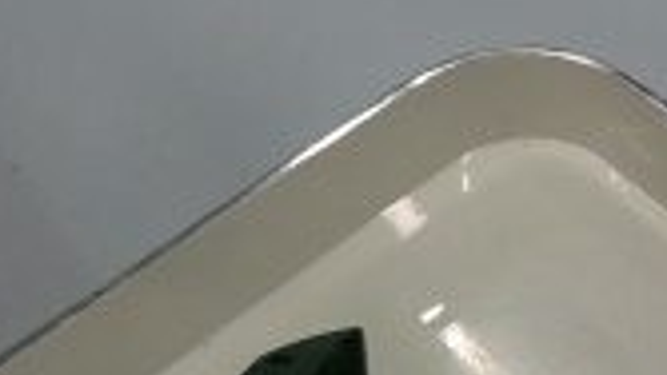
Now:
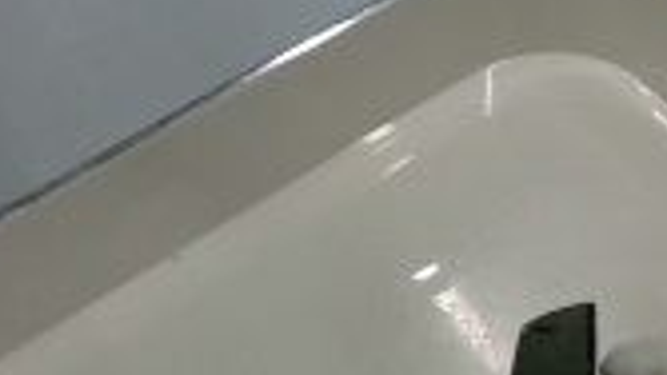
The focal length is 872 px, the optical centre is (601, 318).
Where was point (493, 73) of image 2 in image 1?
[470, 161]
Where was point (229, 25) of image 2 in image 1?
[237, 124]
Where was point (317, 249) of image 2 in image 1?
[329, 329]
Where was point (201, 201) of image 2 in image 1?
[226, 294]
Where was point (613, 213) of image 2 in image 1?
[583, 281]
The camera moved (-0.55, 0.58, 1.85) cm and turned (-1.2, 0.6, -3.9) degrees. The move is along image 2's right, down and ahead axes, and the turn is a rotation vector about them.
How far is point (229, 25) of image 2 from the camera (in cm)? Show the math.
Match in image 1: (237, 124)
Lens distortion: small
Corrected for the turn = (237, 124) rotated by (1.2, -0.6, 3.9) degrees = (239, 79)
Parallax in y = 79 - 25 = 54 px
Pixels from centre = 79 - 318 = -239 px
Depth = (focal length × move down - pixels from centre × move ahead) / parallax = (872 × 0.58 - (-239) × 1.85) / 54 = (505.76 - (-442.15)) / 54 = 947.91 / 54 = 17.6 cm
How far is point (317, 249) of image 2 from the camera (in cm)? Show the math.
Match in image 1: (329, 329)
Lens distortion: small
Corrected for the turn = (329, 329) rotated by (1.2, -0.6, 3.9) degrees = (319, 292)
Parallax in y = 292 - 249 = 43 px
Pixels from centre = 292 - 318 = -26 px
Depth = (focal length × move down - pixels from centre × move ahead) / parallax = (872 × 0.58 - (-26) × 1.85) / 43 = (505.76 - (-48.1)) / 43 = 553.86 / 43 = 12.9 cm
